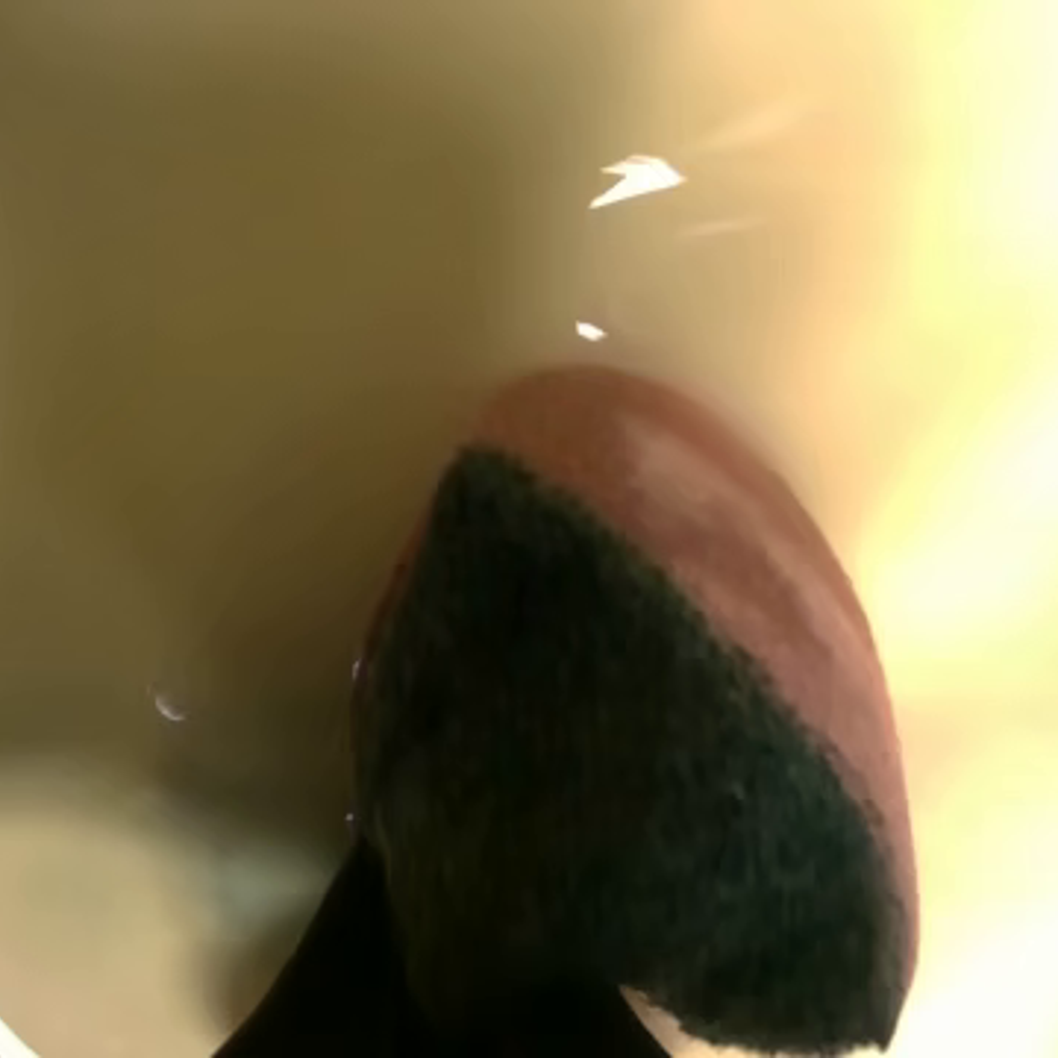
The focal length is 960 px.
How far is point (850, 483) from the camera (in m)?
0.08
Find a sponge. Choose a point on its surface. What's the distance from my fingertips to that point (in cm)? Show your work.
Where the fingertips would meet: pixel (433, 870), depth ~ 9.5 cm
Sponge: pixel (630, 794), depth ~ 7.3 cm
Forward = object depth - fingertip depth = 7.3 - 9.5 = -2.2 cm
Right of the fingertips ~ 1.5 cm
Down from the fingertips ~ -1.4 cm
Straight-line distance = sqrt(forward**2 + right**2 + down**2) = sqrt((-2.2)**2 + 1.5**2 + (-1.4)**2) = 3.0 cm
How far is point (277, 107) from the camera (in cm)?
7.1
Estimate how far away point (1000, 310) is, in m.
0.08
